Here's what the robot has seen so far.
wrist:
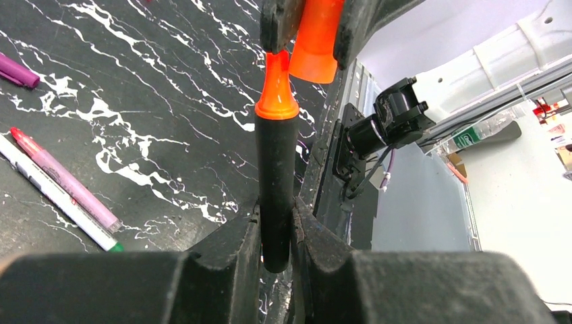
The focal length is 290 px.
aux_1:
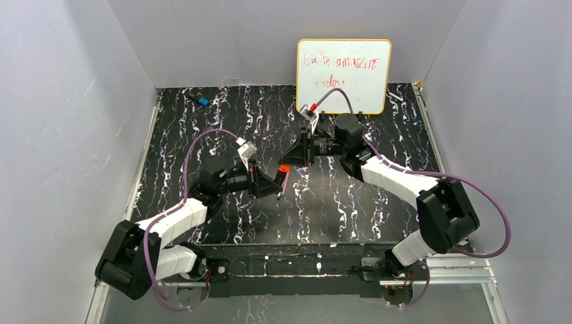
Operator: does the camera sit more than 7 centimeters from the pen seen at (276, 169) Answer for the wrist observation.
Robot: Yes.
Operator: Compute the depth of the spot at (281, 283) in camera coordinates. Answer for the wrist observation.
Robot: Roughly 32.1 centimeters.
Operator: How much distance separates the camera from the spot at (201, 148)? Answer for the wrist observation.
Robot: Roughly 32.4 centimeters from the viewpoint.
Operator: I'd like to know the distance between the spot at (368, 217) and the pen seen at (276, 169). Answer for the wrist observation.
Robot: About 40.6 centimeters, straight-line.
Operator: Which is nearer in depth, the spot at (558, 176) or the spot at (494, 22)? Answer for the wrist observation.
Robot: The spot at (494, 22).
